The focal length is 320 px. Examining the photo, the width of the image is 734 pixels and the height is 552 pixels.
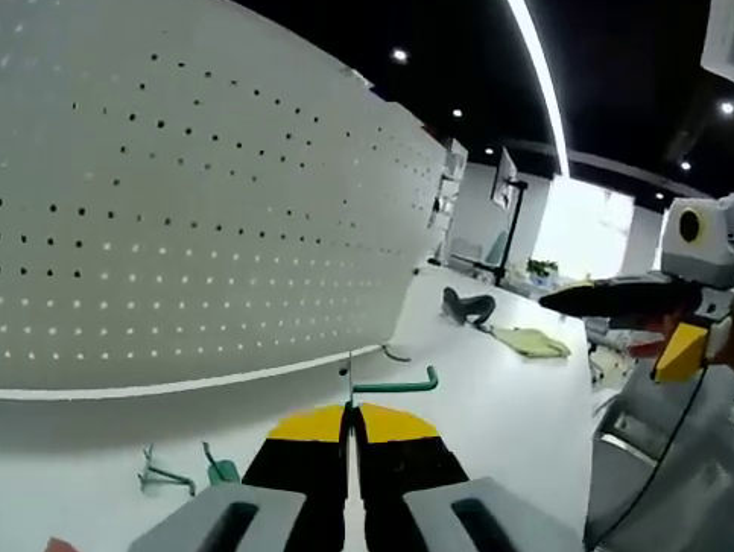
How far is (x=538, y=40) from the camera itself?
1.645 meters

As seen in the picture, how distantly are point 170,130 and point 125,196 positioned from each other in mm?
65

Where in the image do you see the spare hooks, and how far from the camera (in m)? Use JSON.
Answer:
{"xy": [183, 478], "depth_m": 0.182}

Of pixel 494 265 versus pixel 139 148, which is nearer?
pixel 139 148

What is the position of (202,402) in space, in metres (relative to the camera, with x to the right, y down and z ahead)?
(-0.168, 0.135, 0.287)

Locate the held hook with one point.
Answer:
(394, 387)

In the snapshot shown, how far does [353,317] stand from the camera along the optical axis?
0.481 metres

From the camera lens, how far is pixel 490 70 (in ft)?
9.576

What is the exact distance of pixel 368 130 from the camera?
368mm

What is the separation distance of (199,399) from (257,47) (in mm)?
352

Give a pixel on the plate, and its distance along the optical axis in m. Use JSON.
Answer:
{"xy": [157, 187], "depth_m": 0.212}

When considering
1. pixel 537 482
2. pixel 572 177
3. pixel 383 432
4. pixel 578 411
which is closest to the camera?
pixel 383 432

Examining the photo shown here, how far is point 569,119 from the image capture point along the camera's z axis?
325.9 cm

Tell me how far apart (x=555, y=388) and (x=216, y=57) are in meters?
0.770

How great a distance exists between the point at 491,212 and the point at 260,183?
551.0 centimetres

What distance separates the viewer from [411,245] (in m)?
0.534

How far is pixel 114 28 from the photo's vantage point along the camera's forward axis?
12.5 centimetres

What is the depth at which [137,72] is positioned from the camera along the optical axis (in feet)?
0.522

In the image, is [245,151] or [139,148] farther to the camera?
[245,151]

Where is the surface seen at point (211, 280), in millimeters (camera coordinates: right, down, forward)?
(-148, 6, 283)
